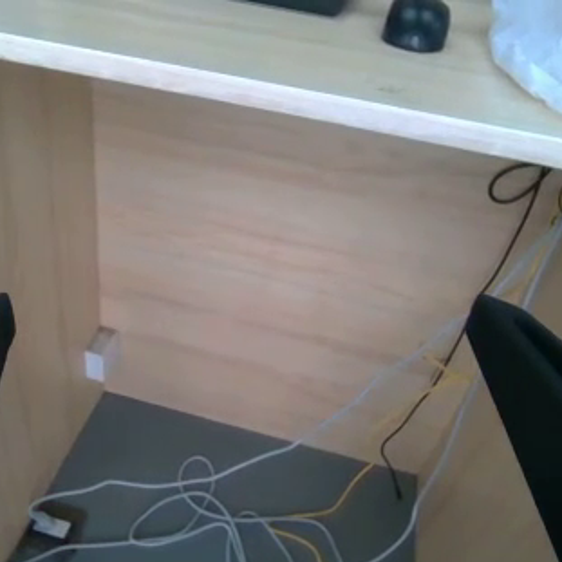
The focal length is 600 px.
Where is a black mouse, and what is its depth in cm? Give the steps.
Location: (416, 26)
Endpoints: (385, 26), (449, 26)
Size in the image = 449 − 385 = 64 px
Physical size ≈ 4.8 cm
Depth = focal length × physical size ÷ size in the image = 600 × 4.8 ÷ 64 = 45.0 cm
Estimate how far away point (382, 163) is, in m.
0.872
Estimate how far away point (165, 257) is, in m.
1.080
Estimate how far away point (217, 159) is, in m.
0.934
